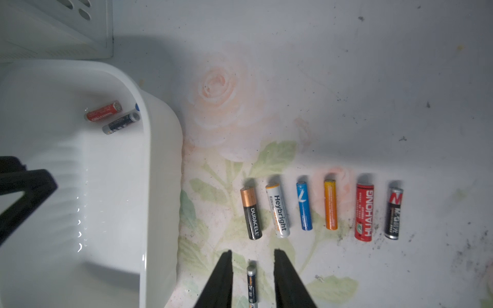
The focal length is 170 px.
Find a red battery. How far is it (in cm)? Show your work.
Pixel: (363, 228)
Edge pixels: (362, 241), (365, 184)
Size in pixels = sqrt((365 - 362)**2 + (241 - 184)**2) = 57 px
True size ~ 4.7 cm
Distance from the camera = focal length * true size / size in pixels = 170 * 4.7 / 57 = 14.0 cm
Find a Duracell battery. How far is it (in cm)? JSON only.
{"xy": [249, 199], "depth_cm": 16.9}
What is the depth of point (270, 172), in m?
0.176
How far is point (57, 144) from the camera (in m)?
0.193
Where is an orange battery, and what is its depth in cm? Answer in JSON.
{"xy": [329, 183], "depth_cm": 15.9}
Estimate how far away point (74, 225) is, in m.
0.213
